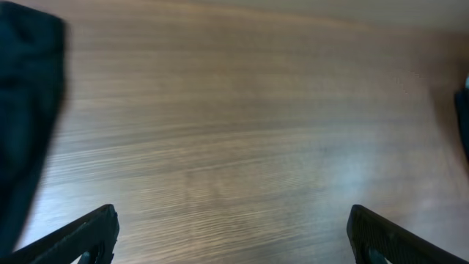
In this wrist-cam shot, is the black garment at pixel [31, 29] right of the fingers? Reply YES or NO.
NO
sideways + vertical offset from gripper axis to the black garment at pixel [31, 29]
9.7 in to the left, then 2.3 in up
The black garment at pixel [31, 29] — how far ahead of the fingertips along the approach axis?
9.5 in
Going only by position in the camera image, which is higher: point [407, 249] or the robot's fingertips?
the robot's fingertips
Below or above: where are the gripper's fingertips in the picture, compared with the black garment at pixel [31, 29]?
below
